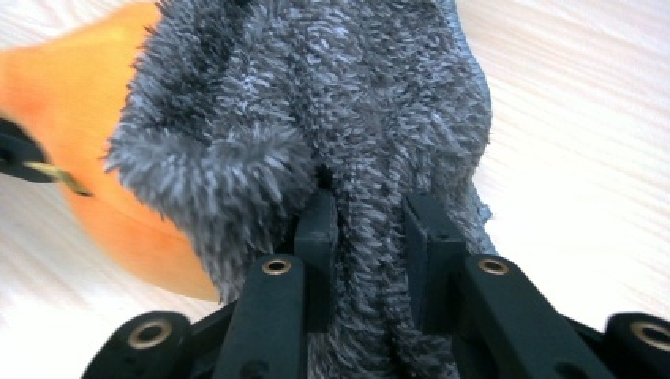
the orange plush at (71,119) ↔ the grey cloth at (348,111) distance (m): 0.085
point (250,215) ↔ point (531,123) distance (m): 0.227
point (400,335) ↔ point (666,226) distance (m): 0.215
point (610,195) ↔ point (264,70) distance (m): 0.224
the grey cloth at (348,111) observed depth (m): 0.098
